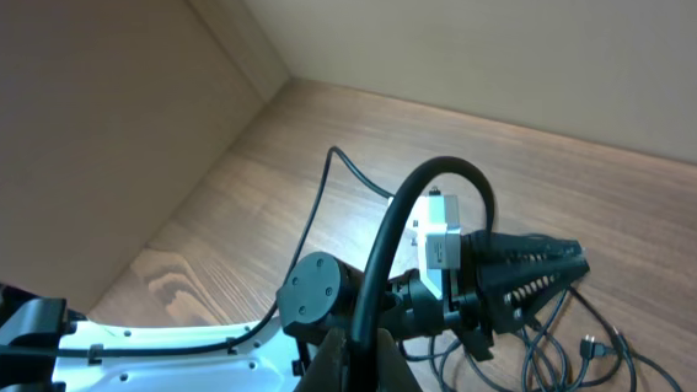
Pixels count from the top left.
Tell me the distance from the viewpoint to the spot at [234, 270]. No need to be exact.
Answer: around 0.81 m
How far back from the lens is the spot at [525, 25]? No need to be exact.
Answer: around 0.54 m
Does the spot at [1, 337] appear closer to the camera than the spot at [279, 42] in this picture?
Answer: yes
